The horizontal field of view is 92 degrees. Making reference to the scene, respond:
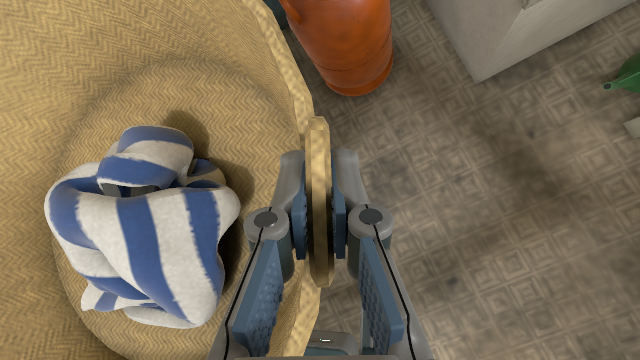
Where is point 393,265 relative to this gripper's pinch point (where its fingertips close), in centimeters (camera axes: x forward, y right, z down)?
(-4.1, 2.2, 2.2)

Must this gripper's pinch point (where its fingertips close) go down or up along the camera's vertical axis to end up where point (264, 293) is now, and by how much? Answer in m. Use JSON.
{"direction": "down", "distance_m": 0.026}

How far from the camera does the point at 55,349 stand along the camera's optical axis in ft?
1.100

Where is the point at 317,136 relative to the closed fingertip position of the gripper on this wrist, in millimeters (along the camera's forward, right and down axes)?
(-14, -1, -21)

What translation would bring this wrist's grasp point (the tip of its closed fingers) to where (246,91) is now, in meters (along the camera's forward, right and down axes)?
(0.198, -0.079, -0.099)

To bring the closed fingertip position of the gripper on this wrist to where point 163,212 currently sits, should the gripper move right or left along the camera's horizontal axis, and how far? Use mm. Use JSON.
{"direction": "left", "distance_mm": 128}

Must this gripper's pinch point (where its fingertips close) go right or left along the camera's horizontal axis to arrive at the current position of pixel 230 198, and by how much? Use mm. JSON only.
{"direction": "left", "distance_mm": 79}

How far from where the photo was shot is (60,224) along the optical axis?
237 mm

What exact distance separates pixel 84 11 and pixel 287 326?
1.137ft

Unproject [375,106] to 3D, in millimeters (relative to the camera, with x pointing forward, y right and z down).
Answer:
(1242, 222, -293)

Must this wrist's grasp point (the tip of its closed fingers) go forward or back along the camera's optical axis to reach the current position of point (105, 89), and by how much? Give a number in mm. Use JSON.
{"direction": "forward", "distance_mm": 248}

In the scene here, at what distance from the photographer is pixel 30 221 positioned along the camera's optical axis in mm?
379

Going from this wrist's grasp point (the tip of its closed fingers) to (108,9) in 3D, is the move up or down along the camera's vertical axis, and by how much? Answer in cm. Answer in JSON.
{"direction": "up", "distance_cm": 16.9}

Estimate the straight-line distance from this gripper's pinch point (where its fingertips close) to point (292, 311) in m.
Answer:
0.113

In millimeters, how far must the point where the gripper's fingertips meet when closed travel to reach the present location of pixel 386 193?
1101

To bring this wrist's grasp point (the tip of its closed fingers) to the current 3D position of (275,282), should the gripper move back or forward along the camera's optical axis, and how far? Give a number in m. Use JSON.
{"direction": "back", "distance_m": 0.039}

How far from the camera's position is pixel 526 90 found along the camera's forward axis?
3.631 feet

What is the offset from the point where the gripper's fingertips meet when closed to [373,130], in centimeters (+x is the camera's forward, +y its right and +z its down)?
(110.1, 21.3, -20.1)

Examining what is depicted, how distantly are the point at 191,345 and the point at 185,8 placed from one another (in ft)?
1.089

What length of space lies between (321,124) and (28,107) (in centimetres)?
40.6
